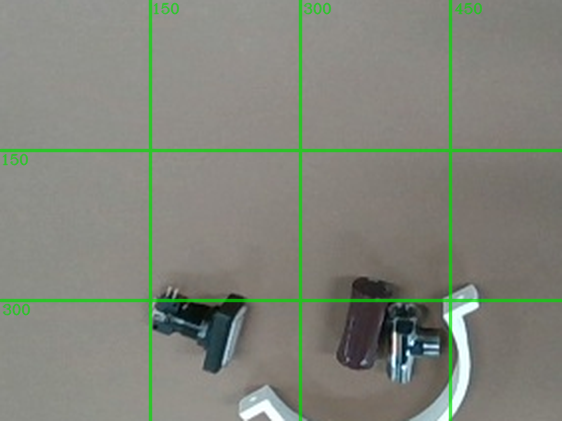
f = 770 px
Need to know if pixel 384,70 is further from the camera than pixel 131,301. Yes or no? no
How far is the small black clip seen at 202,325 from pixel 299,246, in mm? 90
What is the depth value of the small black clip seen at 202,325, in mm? 555
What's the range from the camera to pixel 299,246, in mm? 546
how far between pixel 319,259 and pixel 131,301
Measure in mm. 144
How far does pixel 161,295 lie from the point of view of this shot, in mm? 570
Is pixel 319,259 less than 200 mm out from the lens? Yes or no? no
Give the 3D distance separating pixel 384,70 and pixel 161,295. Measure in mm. 230
